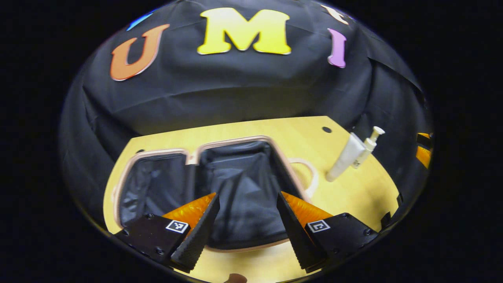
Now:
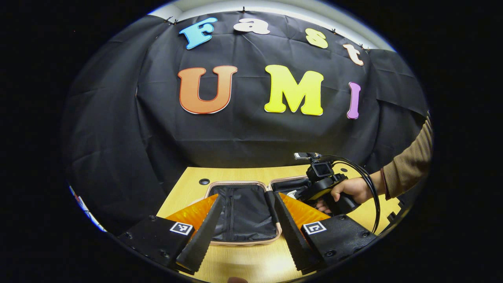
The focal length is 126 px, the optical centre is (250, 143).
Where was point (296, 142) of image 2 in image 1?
[251, 87]
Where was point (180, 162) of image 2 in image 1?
[127, 135]
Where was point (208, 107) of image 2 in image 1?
[134, 69]
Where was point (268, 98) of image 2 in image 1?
[203, 39]
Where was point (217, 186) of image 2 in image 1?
[141, 160]
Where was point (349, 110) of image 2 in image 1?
[331, 55]
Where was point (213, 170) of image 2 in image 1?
[153, 137]
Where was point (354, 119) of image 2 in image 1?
[339, 67]
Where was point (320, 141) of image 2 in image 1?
[289, 87]
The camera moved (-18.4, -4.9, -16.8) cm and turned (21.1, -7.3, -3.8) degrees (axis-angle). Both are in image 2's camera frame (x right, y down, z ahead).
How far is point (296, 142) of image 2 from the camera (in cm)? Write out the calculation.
Same point in image 1: (251, 87)
Lens distortion: too large to triangulate
Estimated depth: about 66.5 cm
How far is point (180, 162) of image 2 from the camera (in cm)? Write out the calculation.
Same point in image 1: (127, 135)
Lens distortion: too large to triangulate
Estimated depth: about 67.1 cm
